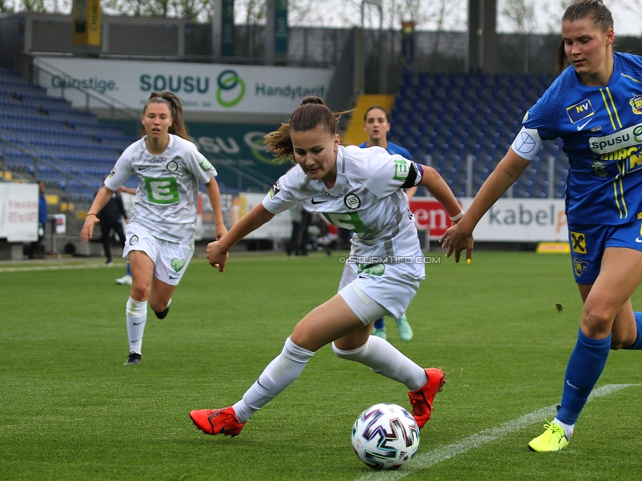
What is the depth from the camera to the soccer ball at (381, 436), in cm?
838.3
